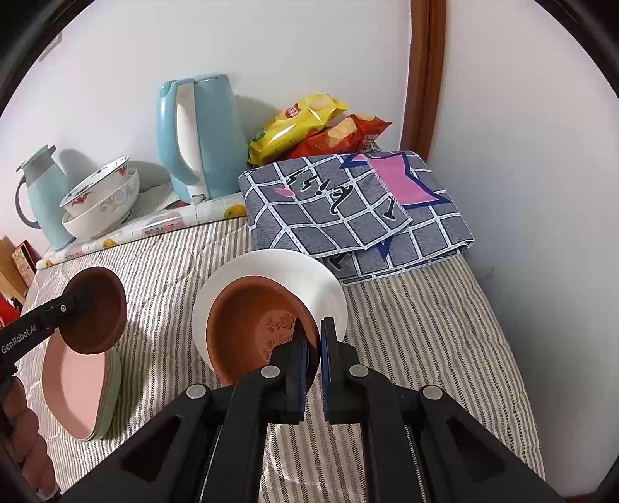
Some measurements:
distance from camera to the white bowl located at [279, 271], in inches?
8.5

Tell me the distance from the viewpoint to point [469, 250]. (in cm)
41.0

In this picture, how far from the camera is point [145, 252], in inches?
11.8

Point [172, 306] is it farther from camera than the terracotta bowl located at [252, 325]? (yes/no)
yes

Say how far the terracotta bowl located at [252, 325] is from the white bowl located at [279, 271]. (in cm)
8.8

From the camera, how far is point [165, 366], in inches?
7.7

